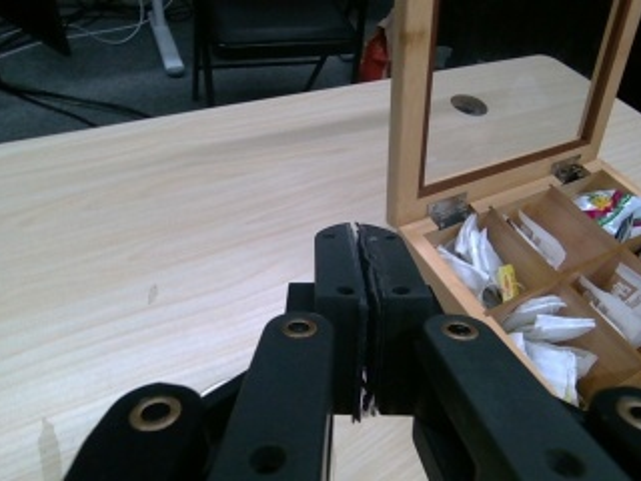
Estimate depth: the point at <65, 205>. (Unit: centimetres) around 37.7 cm
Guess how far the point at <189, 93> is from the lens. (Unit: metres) around 1.676 m
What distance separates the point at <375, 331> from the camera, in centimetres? around 8.3 cm
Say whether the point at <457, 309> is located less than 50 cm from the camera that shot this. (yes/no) yes
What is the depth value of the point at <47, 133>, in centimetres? around 142.0 cm
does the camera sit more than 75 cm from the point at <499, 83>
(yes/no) no
